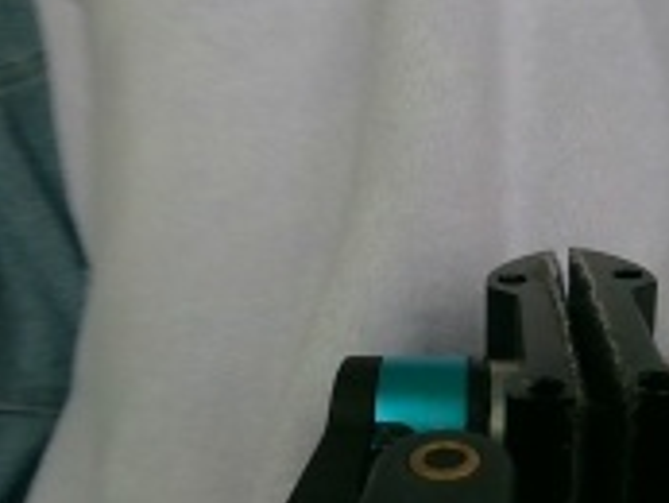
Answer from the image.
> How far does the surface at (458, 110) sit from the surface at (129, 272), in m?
0.073 metres
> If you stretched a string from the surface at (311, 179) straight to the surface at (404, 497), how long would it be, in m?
0.110 metres
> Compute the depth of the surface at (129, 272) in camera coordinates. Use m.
0.176 metres
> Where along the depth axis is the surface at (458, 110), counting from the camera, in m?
0.161 metres
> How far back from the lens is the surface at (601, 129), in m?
0.157 metres
